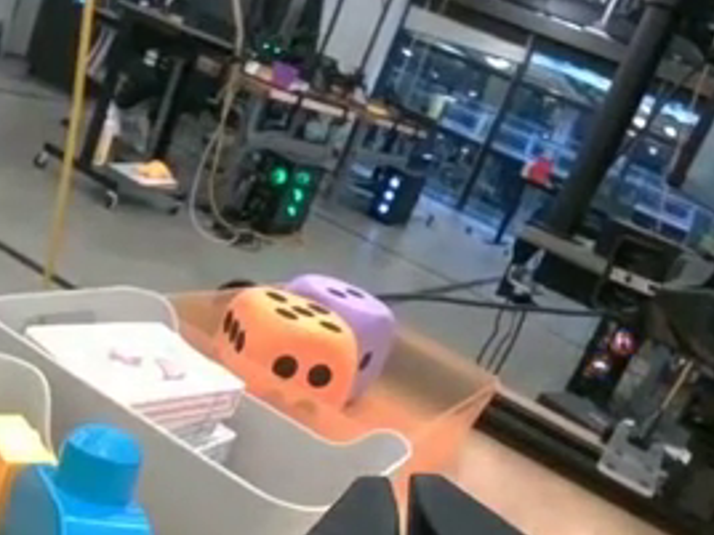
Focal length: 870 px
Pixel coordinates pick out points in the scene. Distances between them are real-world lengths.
The distance separating the spot at pixel (6, 216) and the spot at pixel (94, 472) is roughly 3.57 meters.
Measured from the camera, the closer of the spot at pixel (27, 123) and the spot at pixel (19, 208) is the spot at pixel (19, 208).
The camera depth at the spot at pixel (150, 123) is 4.82 meters.
The spot at pixel (94, 472) lies at roughly 0.27 meters from the camera.
